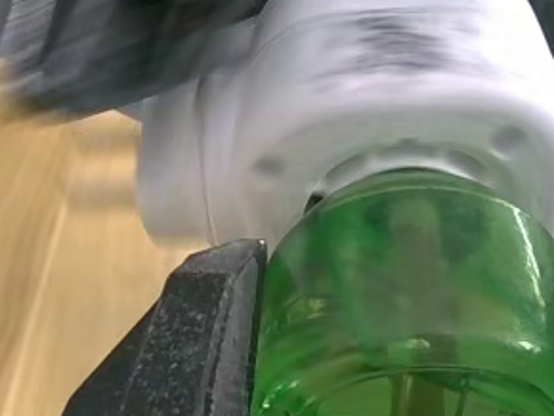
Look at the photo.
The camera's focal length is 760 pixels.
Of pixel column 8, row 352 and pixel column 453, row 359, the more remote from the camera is pixel column 8, row 352.
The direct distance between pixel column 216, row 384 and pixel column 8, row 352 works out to twenty-five centimetres.
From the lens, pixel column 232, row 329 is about eight centimetres away.
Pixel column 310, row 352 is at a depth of eight centimetres.
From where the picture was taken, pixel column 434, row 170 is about ten centimetres away.
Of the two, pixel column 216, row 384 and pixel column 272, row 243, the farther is pixel column 272, row 243.
